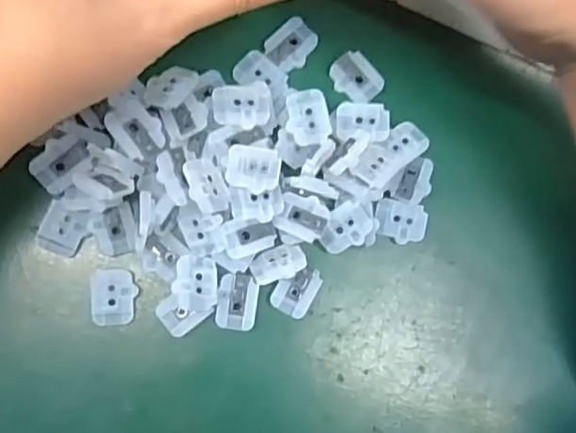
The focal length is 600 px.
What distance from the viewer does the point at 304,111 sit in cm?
23.9

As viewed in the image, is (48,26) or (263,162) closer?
(48,26)

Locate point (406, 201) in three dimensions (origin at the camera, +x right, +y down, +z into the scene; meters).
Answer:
(0.049, -0.006, 0.249)

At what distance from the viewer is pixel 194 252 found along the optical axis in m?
0.238

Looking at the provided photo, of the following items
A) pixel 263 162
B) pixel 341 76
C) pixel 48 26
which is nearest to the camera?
pixel 48 26

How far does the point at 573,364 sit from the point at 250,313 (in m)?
0.142

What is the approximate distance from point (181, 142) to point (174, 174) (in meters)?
0.016

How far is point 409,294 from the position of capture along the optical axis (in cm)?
25.3

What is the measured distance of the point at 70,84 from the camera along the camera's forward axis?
7.40 inches

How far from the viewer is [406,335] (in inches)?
9.88

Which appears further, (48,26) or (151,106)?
(151,106)

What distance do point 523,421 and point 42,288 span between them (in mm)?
204

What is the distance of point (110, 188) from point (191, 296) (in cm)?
5.0

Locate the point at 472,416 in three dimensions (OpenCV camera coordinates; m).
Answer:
(0.076, 0.083, 0.250)

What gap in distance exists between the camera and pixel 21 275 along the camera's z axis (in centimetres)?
23.2

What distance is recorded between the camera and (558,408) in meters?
0.258

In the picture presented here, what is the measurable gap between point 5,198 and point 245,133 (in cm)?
9.3

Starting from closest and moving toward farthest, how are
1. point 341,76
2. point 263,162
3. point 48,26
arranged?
point 48,26 < point 263,162 < point 341,76

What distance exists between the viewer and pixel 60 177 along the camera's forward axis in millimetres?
231

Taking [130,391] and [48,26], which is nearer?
[48,26]

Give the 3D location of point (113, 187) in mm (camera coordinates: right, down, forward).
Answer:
(-64, -11, 224)

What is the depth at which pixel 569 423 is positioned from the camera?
258 millimetres

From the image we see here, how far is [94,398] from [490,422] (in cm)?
16.1
